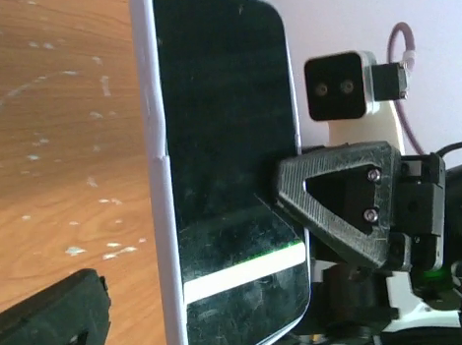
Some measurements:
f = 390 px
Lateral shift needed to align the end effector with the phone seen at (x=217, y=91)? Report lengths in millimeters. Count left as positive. 25
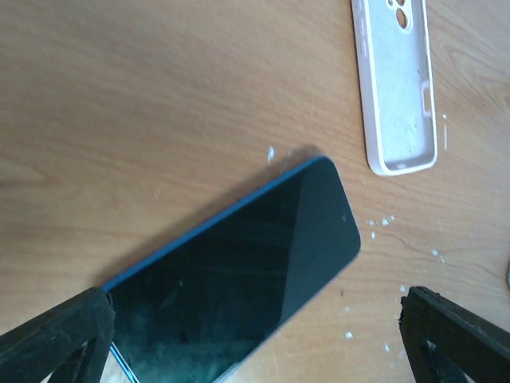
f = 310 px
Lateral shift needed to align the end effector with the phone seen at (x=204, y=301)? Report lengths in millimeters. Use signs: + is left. 24
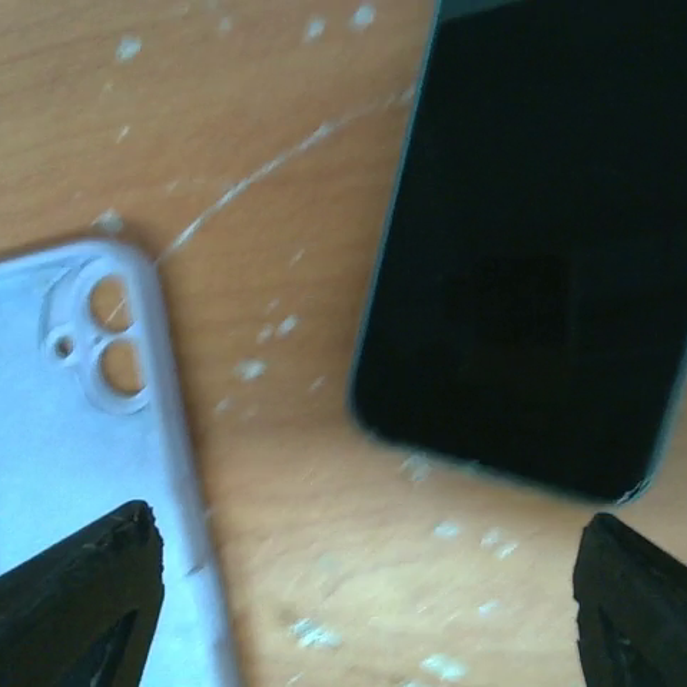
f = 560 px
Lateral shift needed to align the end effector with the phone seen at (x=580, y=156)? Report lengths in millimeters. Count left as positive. -44
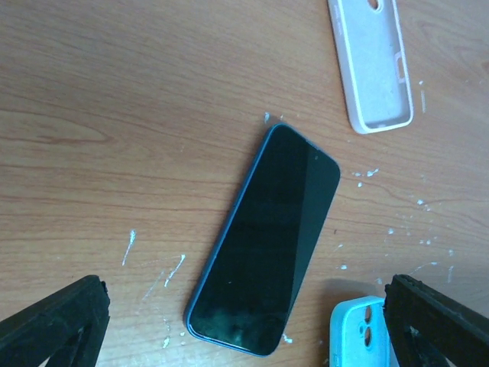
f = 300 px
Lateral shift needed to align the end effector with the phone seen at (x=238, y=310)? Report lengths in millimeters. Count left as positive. 4
